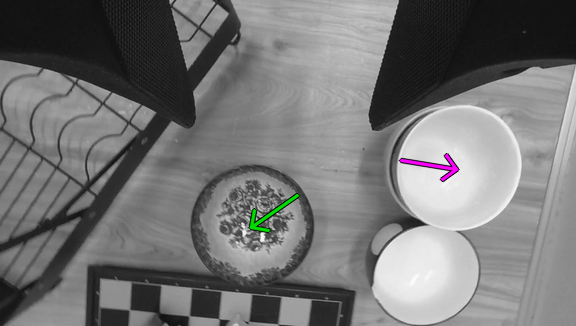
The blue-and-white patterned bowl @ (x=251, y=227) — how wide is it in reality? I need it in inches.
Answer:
4.7 in
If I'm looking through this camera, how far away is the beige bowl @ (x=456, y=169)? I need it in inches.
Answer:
12.2 in
